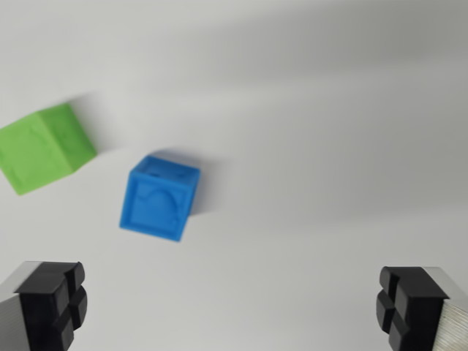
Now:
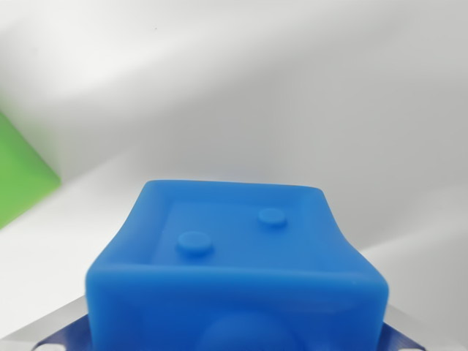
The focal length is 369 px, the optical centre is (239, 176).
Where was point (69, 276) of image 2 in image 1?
[91, 194]
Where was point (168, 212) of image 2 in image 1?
[138, 173]
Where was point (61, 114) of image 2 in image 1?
[103, 128]
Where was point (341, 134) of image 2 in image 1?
[212, 157]
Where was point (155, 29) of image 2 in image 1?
[147, 105]
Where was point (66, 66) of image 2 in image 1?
[109, 111]
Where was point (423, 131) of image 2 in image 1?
[243, 163]
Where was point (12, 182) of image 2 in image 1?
[82, 152]
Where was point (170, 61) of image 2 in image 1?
[150, 117]
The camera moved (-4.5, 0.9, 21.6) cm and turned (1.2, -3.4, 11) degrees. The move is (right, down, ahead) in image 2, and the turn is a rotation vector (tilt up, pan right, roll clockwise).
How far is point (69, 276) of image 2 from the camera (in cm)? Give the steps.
Match in image 1: (91, 194)
Lens distortion: small
Without the rotation = (91, 194) rotated by (-1.2, 3.4, -11) degrees = (122, 227)
Disparity in x = 122 - 69 = 53 px
Pixels from centre = 122 - 239 = -117 px
Depth = (focal length * move right - pixels from centre * move ahead) / disparity = (369 * (-4.5) - (-117) * 21.6) / 53 = (-1660.5 - (-2527.2)) / 53 = 866.7 / 53 = 16.4 cm
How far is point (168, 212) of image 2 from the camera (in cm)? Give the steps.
Match in image 1: (138, 173)
Lens distortion: small
Without the rotation = (138, 173) rotated by (-1.2, 3.4, -11) degrees = (163, 198)
Disparity in y = 198 - 212 = -14 px
Pixels from centre = 198 - 176 = 22 px
Depth = (focal length * move down - pixels from centre * move ahead) / disparity = (369 * 0.9 - 22 * 21.6) / (-14) = (332.1 - 475.2) / (-14) = -143.1 / (-14) = 10.2 cm
